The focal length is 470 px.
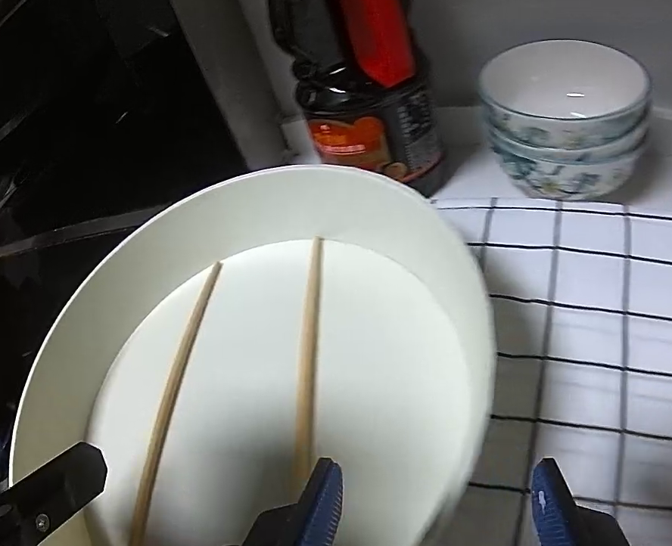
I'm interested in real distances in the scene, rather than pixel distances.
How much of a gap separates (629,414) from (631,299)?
7.7cm

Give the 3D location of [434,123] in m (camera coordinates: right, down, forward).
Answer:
(0.070, -0.116, 0.338)

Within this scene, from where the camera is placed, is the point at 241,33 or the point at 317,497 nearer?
the point at 317,497

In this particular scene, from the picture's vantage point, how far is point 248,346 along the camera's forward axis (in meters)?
0.284

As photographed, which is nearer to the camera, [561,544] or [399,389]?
[561,544]

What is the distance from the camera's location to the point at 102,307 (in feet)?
1.026

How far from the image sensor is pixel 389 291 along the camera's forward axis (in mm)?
275

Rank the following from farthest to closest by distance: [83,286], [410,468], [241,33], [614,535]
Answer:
[241,33] > [83,286] > [410,468] > [614,535]

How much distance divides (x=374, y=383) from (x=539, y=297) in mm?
116

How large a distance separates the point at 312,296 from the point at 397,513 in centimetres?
14.3

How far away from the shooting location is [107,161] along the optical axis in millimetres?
453

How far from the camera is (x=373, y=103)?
0.986 feet

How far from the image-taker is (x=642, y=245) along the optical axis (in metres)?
0.252

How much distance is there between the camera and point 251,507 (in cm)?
21.2

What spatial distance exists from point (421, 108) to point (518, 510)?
0.871 ft

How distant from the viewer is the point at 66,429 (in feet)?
0.900

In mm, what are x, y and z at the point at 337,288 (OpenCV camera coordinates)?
(1, 10, 290)

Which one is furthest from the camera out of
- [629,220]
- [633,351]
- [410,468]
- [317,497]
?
[629,220]

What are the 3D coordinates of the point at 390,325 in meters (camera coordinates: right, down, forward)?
(0.031, 0.030, 0.259)

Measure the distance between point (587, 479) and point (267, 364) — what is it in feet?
0.617

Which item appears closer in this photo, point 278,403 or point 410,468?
point 410,468

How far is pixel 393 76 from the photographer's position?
289 millimetres

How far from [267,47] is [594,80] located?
288mm
